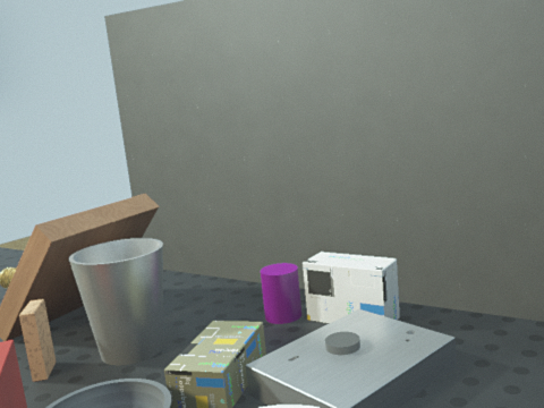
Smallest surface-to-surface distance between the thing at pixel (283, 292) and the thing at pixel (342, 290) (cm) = 1
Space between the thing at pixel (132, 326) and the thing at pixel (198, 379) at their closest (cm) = 6
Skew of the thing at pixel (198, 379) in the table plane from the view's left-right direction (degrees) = 72
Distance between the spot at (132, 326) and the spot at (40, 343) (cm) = 8
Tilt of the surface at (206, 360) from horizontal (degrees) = 0
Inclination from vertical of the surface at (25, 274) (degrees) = 0
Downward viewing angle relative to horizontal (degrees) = 11
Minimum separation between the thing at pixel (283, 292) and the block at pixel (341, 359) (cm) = 7
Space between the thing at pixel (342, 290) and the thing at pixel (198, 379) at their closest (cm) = 8
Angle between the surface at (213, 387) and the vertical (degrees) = 0
